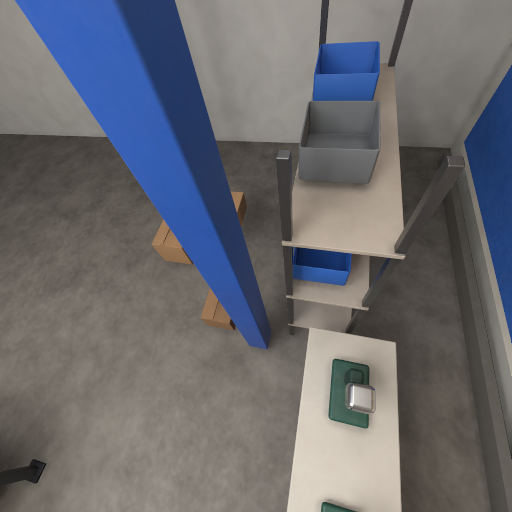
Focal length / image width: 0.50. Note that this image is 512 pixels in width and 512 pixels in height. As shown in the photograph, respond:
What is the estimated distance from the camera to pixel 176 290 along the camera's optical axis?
285.7 cm

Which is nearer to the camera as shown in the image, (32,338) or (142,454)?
(142,454)

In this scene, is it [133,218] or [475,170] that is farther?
[133,218]

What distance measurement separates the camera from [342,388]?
1.574 metres

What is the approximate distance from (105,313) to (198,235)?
8.135ft

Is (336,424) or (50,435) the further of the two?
(50,435)

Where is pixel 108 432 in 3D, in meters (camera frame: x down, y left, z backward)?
(1.493, 1.248, -2.248)

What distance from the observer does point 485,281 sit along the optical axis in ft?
7.783

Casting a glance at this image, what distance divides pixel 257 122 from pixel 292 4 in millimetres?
1313

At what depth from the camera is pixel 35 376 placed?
8.447 ft

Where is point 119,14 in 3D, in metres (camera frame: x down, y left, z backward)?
(-0.355, 0.200, -0.390)

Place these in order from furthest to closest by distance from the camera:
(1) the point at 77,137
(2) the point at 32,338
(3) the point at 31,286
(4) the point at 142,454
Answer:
(1) the point at 77,137
(3) the point at 31,286
(2) the point at 32,338
(4) the point at 142,454

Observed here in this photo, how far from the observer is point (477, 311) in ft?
7.196

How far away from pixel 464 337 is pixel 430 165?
212.0 centimetres

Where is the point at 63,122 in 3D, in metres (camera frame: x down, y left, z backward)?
(-2.243, 3.235, -4.467)

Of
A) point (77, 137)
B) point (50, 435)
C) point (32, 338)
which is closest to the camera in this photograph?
point (50, 435)

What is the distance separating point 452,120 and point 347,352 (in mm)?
3132

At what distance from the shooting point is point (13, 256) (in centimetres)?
341.0

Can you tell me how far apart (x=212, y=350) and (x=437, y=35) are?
11.948 ft

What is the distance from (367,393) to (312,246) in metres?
0.831

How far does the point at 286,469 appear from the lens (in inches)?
77.70

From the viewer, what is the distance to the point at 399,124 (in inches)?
129.49

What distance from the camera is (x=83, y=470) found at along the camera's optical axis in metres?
2.133
